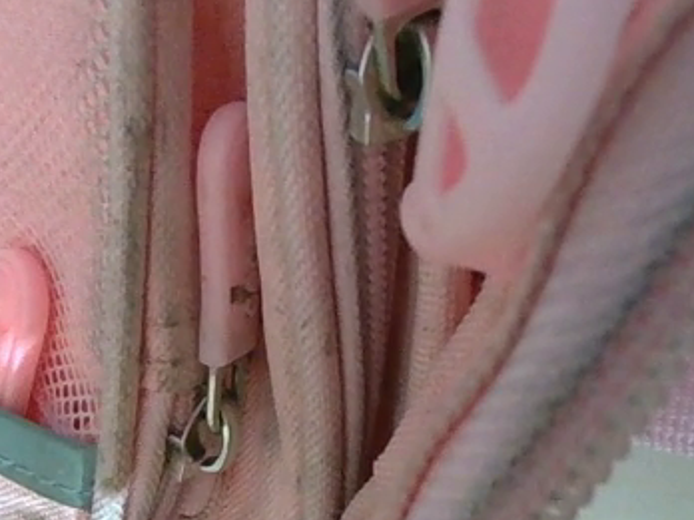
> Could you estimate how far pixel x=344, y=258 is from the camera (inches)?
3.3 inches.
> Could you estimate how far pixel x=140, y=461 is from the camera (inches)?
4.0 inches.
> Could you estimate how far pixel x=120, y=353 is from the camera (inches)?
3.8 inches.
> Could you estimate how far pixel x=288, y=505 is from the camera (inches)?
4.0 inches.
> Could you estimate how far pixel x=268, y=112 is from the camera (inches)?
3.2 inches.
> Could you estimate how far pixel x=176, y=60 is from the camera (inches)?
3.5 inches.
